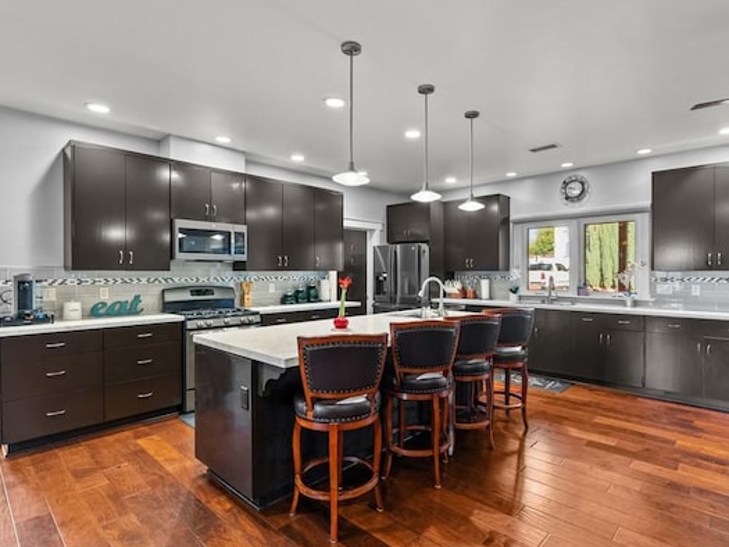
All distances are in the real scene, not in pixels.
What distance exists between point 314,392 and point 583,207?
4.79 metres

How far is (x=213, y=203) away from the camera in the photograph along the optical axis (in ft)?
15.3

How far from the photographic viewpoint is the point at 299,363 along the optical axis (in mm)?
2170

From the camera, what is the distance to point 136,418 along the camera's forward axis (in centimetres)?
394

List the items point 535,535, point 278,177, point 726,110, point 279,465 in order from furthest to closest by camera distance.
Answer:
point 278,177, point 726,110, point 279,465, point 535,535

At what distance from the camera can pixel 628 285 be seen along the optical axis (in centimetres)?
512

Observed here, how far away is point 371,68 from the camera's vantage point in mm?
2872

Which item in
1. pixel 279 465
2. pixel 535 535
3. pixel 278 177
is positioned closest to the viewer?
pixel 535 535

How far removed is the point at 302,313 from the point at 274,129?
2128 millimetres

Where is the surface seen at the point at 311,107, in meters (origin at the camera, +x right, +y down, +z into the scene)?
(-0.43, -1.37, 3.58)

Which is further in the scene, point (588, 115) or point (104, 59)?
point (588, 115)

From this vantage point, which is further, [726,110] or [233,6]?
[726,110]

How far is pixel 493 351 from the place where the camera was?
122 inches

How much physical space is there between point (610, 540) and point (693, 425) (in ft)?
7.42

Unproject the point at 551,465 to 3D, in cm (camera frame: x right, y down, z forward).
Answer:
(130, 133, 289)

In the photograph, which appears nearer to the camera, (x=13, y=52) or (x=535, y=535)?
(x=535, y=535)

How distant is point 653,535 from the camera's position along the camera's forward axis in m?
2.12

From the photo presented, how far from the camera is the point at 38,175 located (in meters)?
3.92

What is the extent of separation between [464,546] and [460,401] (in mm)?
1730

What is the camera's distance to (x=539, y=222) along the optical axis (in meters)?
6.02

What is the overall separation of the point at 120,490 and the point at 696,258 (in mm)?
5543

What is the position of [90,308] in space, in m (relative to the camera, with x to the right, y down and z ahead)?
(-2.53, 0.33, 4.17)

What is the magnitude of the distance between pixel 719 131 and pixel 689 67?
1732 millimetres
